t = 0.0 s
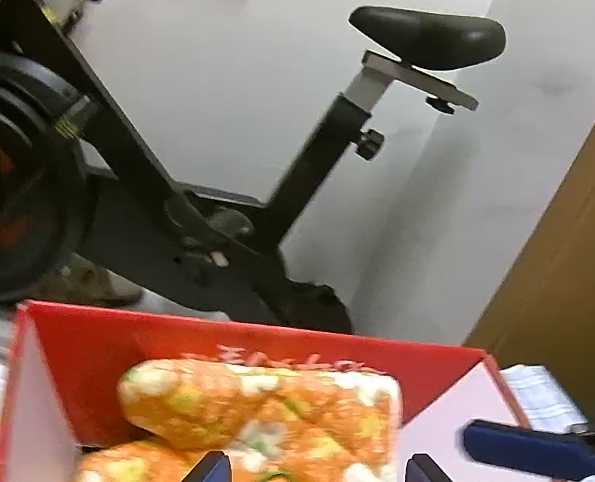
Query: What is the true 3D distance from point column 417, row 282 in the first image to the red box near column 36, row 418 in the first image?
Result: roughly 938 mm
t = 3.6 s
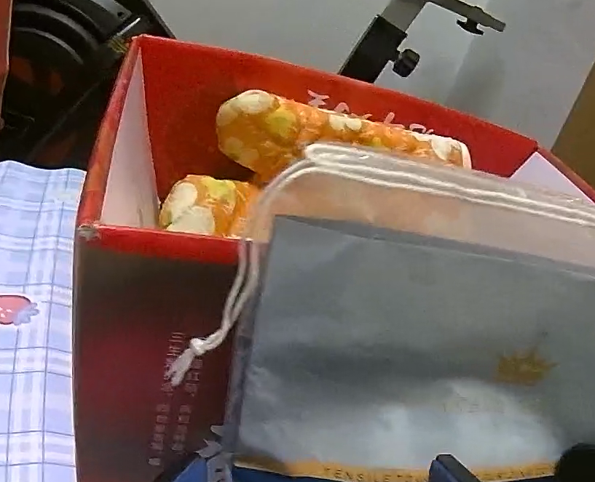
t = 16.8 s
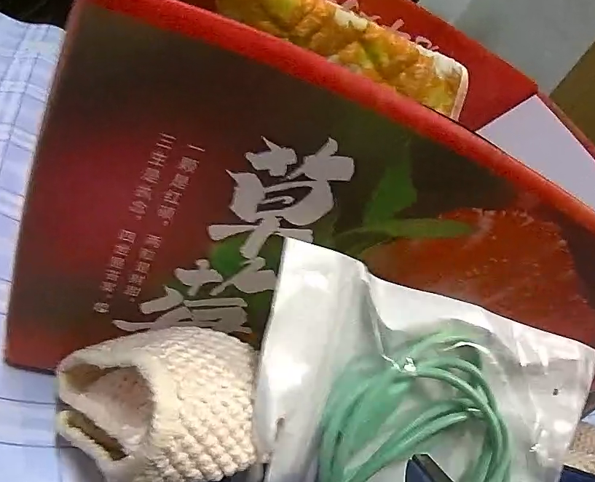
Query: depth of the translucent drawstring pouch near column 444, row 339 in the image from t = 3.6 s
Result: roughly 137 mm
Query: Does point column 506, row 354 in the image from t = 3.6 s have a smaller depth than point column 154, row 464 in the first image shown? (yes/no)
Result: yes
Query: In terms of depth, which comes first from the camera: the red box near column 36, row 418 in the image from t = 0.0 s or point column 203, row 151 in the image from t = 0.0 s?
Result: the red box near column 36, row 418 in the image from t = 0.0 s
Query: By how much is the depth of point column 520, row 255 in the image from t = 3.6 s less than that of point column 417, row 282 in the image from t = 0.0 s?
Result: 972 mm
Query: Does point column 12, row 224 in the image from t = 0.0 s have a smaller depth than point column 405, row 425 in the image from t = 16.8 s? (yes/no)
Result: no
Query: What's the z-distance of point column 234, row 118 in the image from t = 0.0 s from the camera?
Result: roughly 1175 mm
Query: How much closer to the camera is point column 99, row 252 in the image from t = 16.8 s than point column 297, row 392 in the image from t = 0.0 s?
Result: 173 mm
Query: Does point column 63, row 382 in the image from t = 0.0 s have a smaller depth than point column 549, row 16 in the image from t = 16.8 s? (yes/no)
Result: yes
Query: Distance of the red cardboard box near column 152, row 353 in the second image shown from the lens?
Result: roughly 144 mm
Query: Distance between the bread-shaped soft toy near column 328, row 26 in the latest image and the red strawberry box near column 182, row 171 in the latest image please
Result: roughly 217 mm
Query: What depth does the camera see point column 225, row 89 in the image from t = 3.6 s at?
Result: roughly 331 mm
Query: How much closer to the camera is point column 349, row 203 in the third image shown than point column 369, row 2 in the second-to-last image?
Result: 1020 mm
